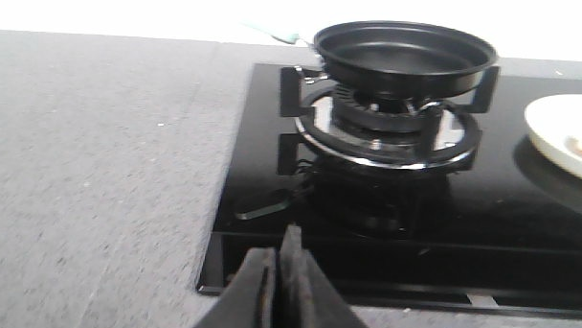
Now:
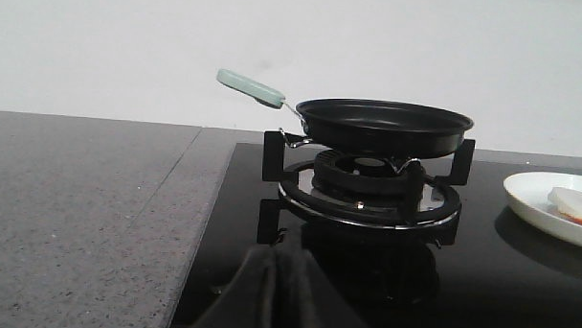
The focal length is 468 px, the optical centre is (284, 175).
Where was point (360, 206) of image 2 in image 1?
[376, 145]
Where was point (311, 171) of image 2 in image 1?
[329, 100]
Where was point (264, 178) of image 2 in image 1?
[281, 114]
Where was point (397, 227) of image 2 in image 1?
[412, 167]
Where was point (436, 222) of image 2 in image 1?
[451, 160]
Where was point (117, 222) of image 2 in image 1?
[143, 166]
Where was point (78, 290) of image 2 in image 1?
[114, 242]
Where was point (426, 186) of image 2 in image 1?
[446, 114]
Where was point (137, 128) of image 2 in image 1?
[153, 47]
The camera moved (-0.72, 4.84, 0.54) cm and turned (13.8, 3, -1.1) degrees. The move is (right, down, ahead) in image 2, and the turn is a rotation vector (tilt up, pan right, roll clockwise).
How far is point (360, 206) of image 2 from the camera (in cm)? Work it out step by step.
In image 1: (376, 145)
Lens distortion: small
Corrected for the turn = (376, 145) rotated by (-13.8, -3, 1.1) degrees = (351, 260)
Shift in y = 260 - 206 = 54 px
Pixels from centre = 260 - 175 = 85 px
Depth = (focal length × move down - pixels from centre × move ahead) / shift = (468 × 4.84 - 85 × 0.54) / 54 = (2265.12 - 45.9) / 54 = 2219.22 / 54 = 41.1 cm
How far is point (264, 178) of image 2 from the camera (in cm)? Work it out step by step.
In image 1: (281, 114)
Lens distortion: small
Corrected for the turn = (281, 114) rotated by (-13.8, -3, 1.1) degrees = (256, 227)
Shift in y = 227 - 178 = 49 px
Pixels from centre = 227 - 175 = 52 px
Depth = (focal length × move down - pixels from centre × move ahead) / shift = (468 × 4.84 - 52 × 0.54) / 49 = (2265.12 - 28.08) / 49 = 2237.04 / 49 = 45.7 cm
